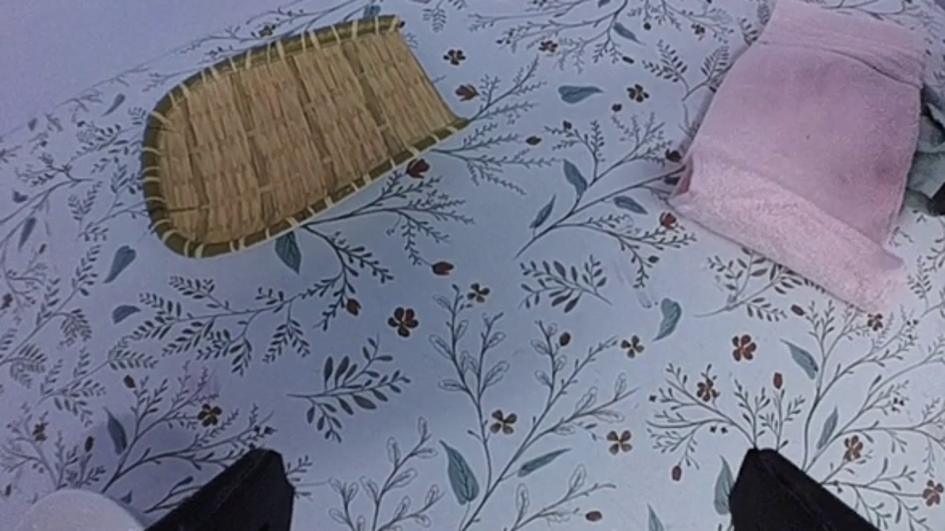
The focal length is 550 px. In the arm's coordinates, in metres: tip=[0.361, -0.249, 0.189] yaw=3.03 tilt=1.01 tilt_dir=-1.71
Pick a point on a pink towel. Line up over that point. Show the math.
Pink towel: at (799, 156)
Spot straight below the gripper: (496, 506)
Offset right in the image: about 0.217 m
Offset up in the image: about 0.219 m
Image right, in the arm's axes = (cos(yaw), sin(yaw)) = (cos(3.03), sin(3.03)) = (-0.994, 0.111)
Image up, in the arm's axes = (-sin(yaw), cos(yaw)) = (-0.111, -0.994)
Move = offset right * image right + offset up * image up = 0.217 * (-0.994, 0.111) + 0.219 * (-0.111, -0.994) = (-0.240, -0.194) m
Target = tip + move = (0.361, -0.249) + (-0.240, -0.194) = (0.121, -0.443) m
Length of the move = sqrt((-0.240)^2 + (-0.194)^2) = 0.309 m
Lined up to begin with (within 0.02 m)? 0.309 >= 0.02, so no
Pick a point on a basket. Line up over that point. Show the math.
Basket: at (277, 132)
Spot straight below the gripper: (496, 506)
Offset right in the image: about -0.157 m
Offset up in the image: about 0.233 m
Image right, in the arm's axes = (cos(yaw), sin(yaw)) = (cos(3.03), sin(3.03)) = (-0.994, 0.111)
Image up, in the arm's axes = (-sin(yaw), cos(yaw)) = (-0.111, -0.994)
Move = offset right * image right + offset up * image up = -0.157 * (-0.994, 0.111) + 0.233 * (-0.111, -0.994) = (0.130, -0.249) m
Target = tip + move = (0.361, -0.249) + (0.130, -0.249) = (0.491, -0.498) m
Length of the move = sqrt(0.130^2 + (-0.249)^2) = 0.281 m
Lined up to begin with (within 0.02 m)? 0.281 >= 0.02, so no
